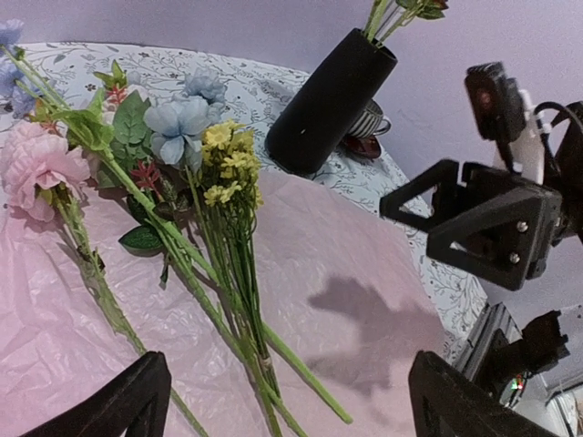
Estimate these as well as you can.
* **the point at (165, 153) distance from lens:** 26.0 cm
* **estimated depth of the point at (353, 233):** 42.2 cm
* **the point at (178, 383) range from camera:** 20.6 cm
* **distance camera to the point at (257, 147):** 44.2 cm
